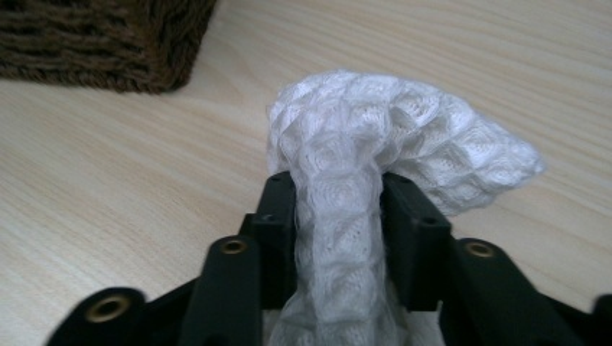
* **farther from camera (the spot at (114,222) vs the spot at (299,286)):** The spot at (114,222)
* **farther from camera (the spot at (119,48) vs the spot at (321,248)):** The spot at (119,48)
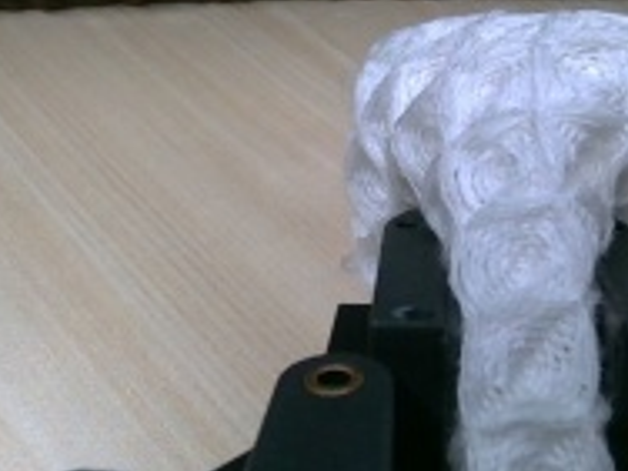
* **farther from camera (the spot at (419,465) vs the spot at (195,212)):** The spot at (195,212)
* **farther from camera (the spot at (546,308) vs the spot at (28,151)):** The spot at (28,151)
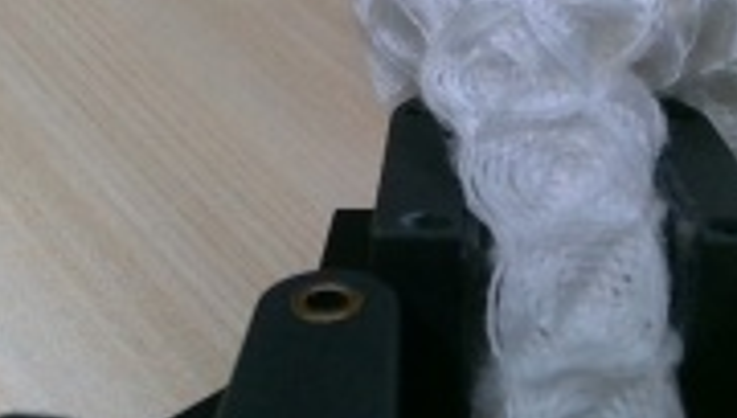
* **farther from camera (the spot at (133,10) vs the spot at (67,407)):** The spot at (133,10)
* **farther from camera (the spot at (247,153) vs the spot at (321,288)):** The spot at (247,153)
